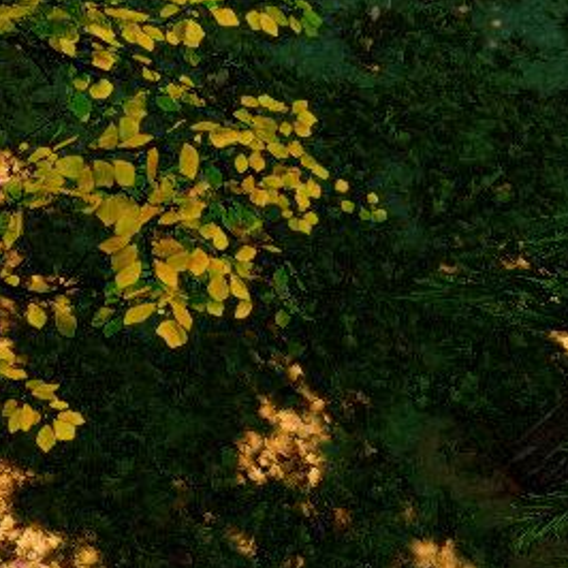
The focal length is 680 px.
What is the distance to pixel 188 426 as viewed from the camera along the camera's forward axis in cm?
796

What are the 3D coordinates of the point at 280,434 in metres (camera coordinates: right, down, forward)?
(-0.06, 1.81, 7.98)

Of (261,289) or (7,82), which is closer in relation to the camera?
(261,289)

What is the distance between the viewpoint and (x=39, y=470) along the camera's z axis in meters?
7.32

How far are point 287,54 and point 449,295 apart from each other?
8.99m

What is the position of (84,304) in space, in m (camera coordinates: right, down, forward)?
(-2.61, 0.29, 8.68)

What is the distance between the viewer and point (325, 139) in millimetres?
11121

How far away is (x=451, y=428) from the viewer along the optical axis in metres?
8.23

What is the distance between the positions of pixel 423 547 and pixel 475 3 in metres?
10.1

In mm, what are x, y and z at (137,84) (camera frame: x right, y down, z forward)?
(-2441, -3221, 11342)

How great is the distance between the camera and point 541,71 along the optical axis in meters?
12.7

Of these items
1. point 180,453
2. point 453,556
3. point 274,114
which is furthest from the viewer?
point 274,114

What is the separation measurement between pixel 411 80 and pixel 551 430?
6855 mm

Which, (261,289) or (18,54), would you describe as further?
(18,54)

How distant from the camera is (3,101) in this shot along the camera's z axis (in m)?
11.1

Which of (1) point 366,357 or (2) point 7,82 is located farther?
(2) point 7,82

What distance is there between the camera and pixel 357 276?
9863 mm

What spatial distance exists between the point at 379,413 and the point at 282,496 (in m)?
1.77

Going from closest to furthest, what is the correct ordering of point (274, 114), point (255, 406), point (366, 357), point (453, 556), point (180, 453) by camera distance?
point (453, 556)
point (180, 453)
point (255, 406)
point (366, 357)
point (274, 114)

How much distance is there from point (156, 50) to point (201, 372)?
613cm

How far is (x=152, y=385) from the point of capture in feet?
27.3

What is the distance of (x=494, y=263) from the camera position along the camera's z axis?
9.95 m

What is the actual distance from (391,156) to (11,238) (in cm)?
794
